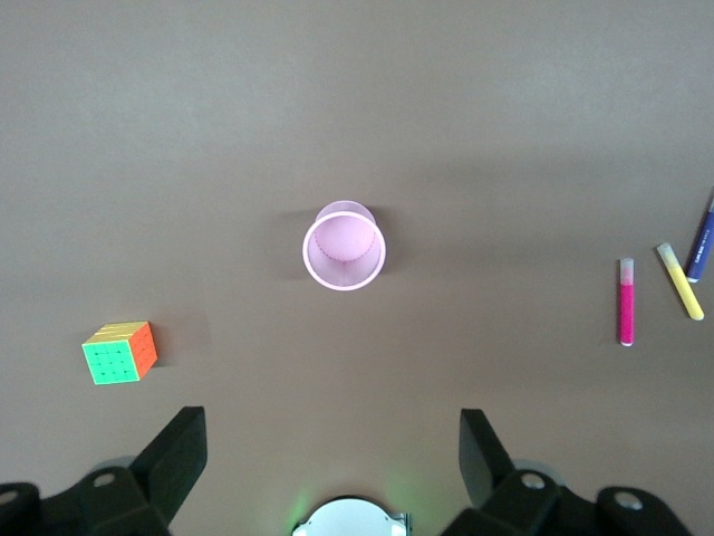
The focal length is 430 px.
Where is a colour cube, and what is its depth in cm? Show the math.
Pixel: (119, 352)
Edge pixels: (116, 324), (123, 382)
Span in the image = √((123 − 116)² + (382 − 324)²) = 58 px
Real span ≈ 7.9 cm
Depth = focal length × real span / span in the image = 430 × 7.9 / 58 = 58.6 cm
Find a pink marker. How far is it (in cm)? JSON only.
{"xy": [626, 262], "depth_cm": 58.7}
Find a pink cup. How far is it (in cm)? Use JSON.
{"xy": [343, 246], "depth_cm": 56.3}
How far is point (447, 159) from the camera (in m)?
0.539
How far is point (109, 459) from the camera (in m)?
0.664
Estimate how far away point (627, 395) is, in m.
0.658
